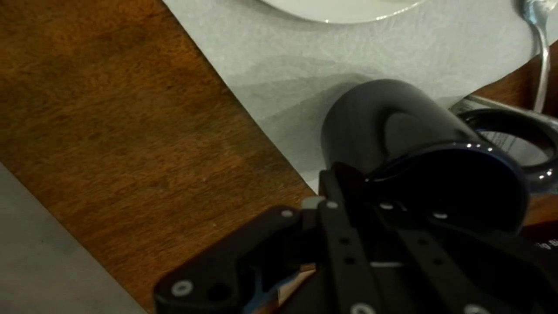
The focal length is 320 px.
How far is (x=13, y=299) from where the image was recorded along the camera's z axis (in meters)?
1.08

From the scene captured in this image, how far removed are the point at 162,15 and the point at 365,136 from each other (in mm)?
142

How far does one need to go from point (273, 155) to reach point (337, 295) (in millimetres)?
182

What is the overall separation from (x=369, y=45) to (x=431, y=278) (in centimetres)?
18.1

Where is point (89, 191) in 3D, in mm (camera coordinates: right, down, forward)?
(-138, 24, 231)

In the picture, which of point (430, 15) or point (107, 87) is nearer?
point (107, 87)

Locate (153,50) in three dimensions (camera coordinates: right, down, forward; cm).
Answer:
(-8.1, -6.8, 20.2)

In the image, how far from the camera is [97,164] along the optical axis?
0.22 m

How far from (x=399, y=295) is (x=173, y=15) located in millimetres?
193

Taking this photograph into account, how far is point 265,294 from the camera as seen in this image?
0.11 metres

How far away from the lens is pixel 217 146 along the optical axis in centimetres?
23.8

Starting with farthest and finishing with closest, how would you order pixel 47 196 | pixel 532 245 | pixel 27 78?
pixel 47 196
pixel 27 78
pixel 532 245

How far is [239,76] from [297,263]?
0.14m

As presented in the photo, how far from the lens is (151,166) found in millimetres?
233

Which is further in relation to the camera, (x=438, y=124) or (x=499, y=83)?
(x=499, y=83)

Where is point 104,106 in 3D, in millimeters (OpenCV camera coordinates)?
(-115, -34, 209)

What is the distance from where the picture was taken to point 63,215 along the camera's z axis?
0.766ft

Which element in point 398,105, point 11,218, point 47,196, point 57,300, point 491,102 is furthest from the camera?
point 57,300

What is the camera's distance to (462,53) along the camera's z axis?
9.64 inches

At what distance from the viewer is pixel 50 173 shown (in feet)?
0.72

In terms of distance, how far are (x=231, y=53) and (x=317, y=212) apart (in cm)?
13.1

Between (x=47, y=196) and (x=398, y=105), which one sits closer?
(x=398, y=105)

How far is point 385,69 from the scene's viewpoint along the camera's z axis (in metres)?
0.23
